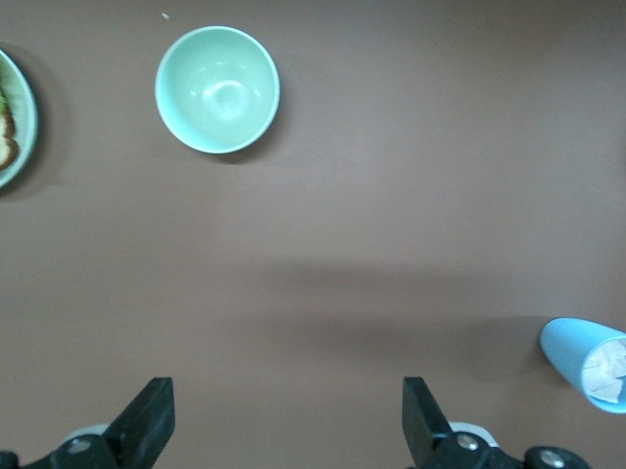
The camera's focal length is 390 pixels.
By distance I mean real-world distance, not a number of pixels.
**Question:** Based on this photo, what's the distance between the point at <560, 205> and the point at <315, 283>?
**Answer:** About 31.0 centimeters

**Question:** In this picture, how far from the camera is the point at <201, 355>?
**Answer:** About 50.5 centimeters

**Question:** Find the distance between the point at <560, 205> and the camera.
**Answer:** About 46.3 centimeters

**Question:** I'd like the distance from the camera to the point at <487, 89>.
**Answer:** About 45.8 centimeters

